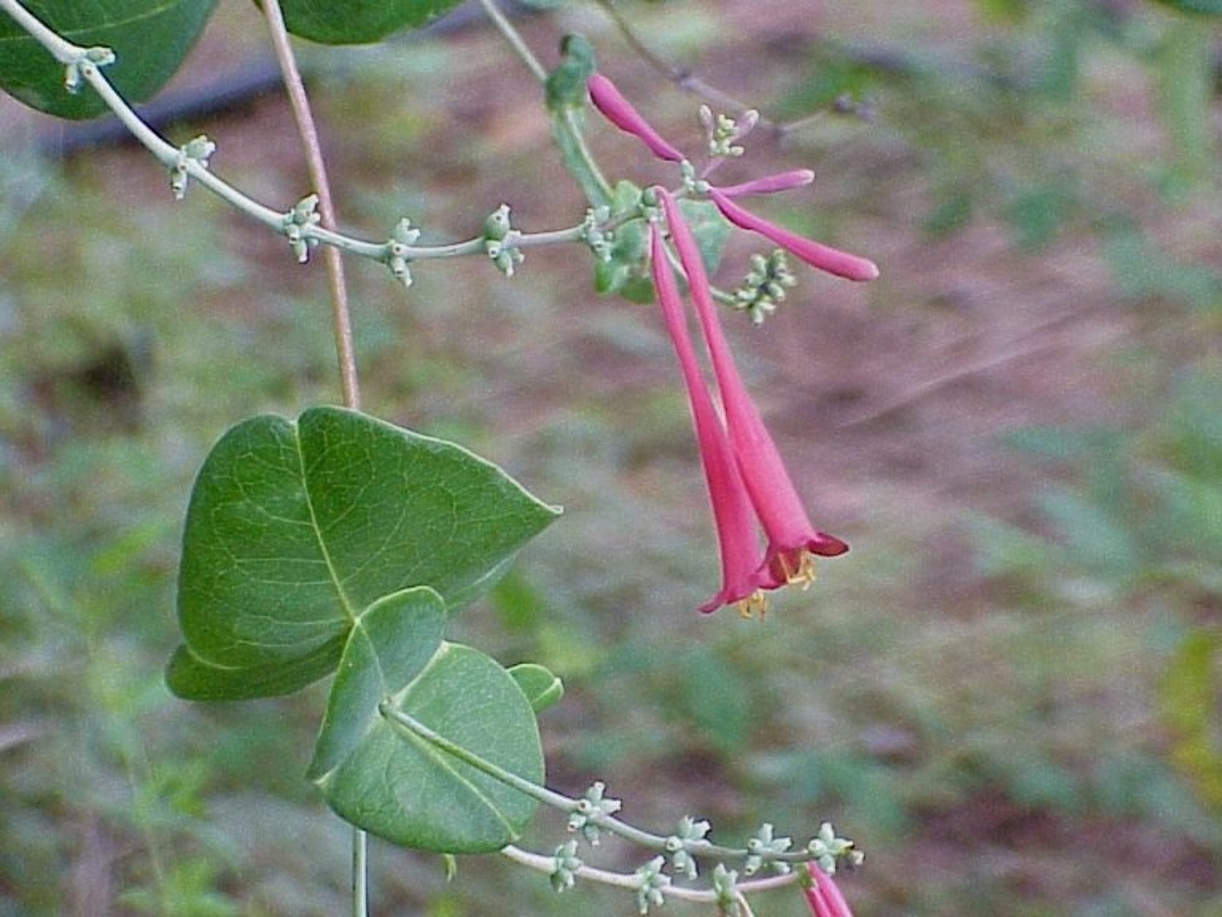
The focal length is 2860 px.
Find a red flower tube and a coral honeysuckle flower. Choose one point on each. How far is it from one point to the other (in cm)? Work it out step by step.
Red flower tube: pixel (753, 433), depth ~ 33.1 cm
Coral honeysuckle flower: pixel (713, 456), depth ~ 32.9 cm
Difference in the image plane ~ 0.5 cm
Depth difference = 33.1 - 32.9 = 0.2 cm
Distance = sqrt(difference in the image plane**2 + depth difference**2) = sqrt(0.5**2 + 0.2**2) = 0.5 cm
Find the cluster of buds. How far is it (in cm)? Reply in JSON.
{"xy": [764, 285], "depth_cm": 34.9}
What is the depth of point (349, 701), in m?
0.317
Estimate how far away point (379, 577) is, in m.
0.330
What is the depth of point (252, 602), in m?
0.327
